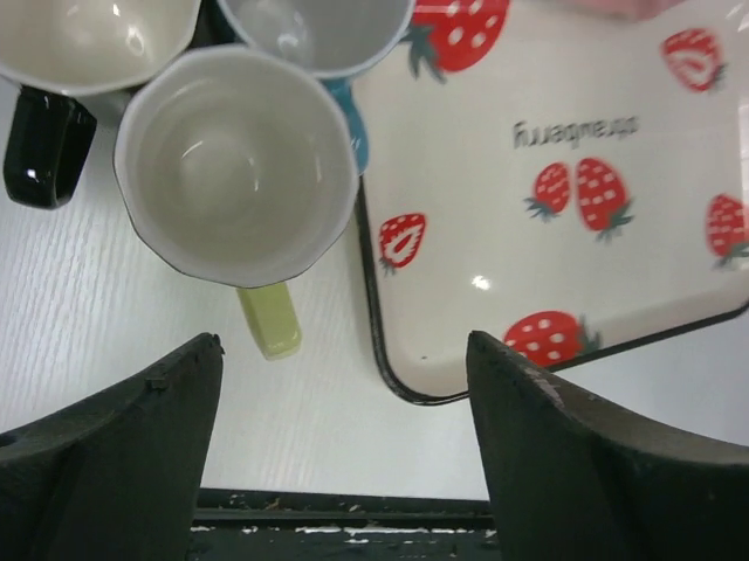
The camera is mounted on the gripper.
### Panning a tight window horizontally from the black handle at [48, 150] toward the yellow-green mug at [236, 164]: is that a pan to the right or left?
Right.

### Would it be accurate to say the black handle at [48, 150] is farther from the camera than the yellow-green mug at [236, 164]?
No.

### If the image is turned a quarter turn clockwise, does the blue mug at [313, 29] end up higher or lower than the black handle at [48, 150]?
Lower.

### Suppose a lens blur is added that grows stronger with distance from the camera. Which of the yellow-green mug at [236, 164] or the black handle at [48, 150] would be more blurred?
The yellow-green mug.

